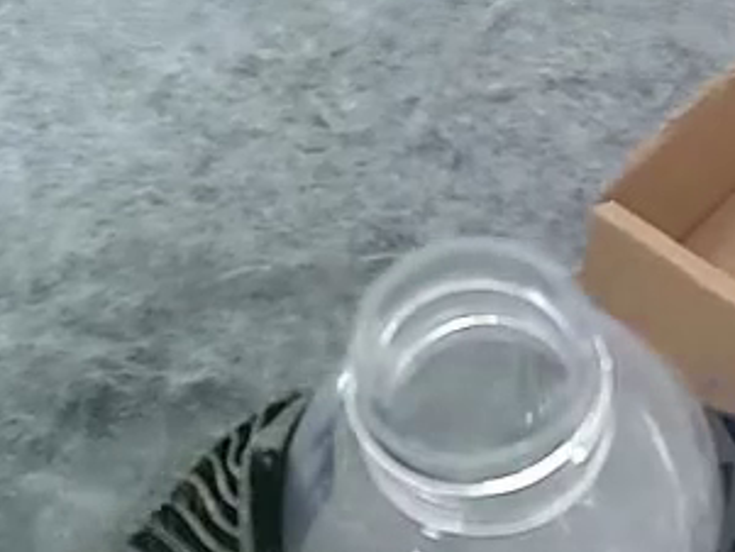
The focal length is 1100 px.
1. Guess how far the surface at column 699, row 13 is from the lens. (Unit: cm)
34.8 centimetres.
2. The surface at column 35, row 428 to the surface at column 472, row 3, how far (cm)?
18.7 centimetres.
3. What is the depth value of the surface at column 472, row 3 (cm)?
34.8 centimetres.
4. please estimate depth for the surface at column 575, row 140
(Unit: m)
0.308 metres.
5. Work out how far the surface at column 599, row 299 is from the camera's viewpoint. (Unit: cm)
23.3 centimetres.
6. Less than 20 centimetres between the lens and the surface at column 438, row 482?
Yes.
